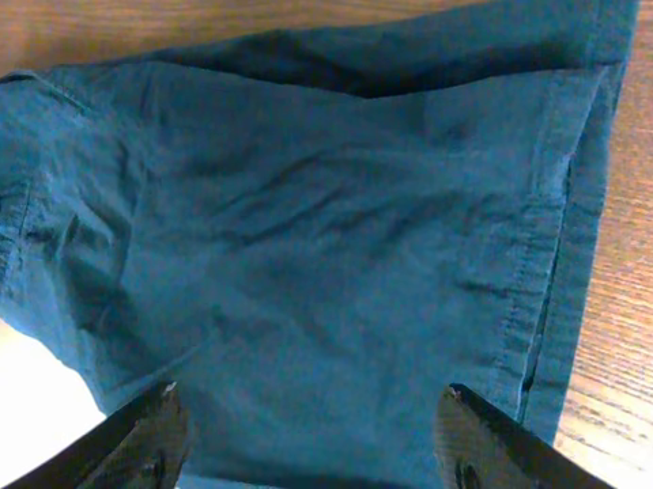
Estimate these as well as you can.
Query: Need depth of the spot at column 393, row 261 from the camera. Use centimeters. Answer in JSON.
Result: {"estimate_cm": 22.8}
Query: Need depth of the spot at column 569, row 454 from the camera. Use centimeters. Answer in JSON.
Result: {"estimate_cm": 19.7}
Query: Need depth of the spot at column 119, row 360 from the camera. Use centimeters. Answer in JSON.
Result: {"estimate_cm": 29.0}
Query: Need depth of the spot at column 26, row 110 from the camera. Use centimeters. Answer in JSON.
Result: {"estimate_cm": 33.1}
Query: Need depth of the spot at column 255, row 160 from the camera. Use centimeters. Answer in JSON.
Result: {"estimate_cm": 25.5}
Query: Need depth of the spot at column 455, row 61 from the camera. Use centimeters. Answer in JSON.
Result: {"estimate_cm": 21.6}
